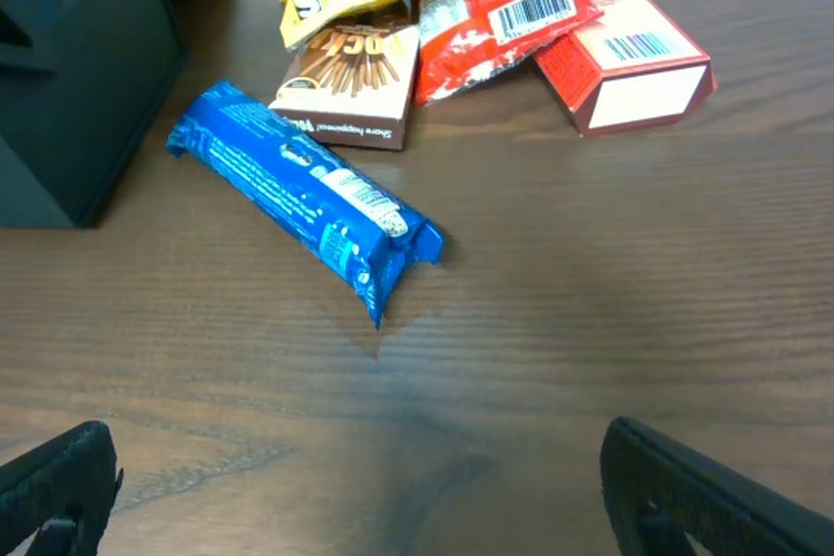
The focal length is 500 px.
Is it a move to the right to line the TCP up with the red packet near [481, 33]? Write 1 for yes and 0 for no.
1

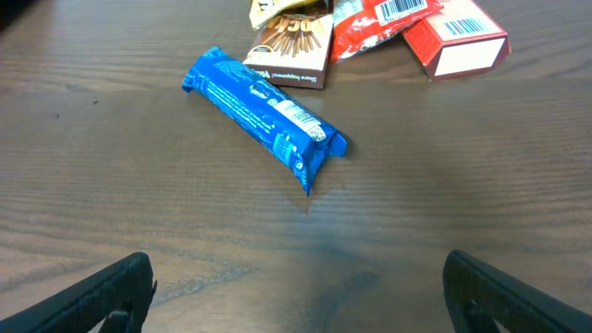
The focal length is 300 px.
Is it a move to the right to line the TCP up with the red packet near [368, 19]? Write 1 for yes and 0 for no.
1

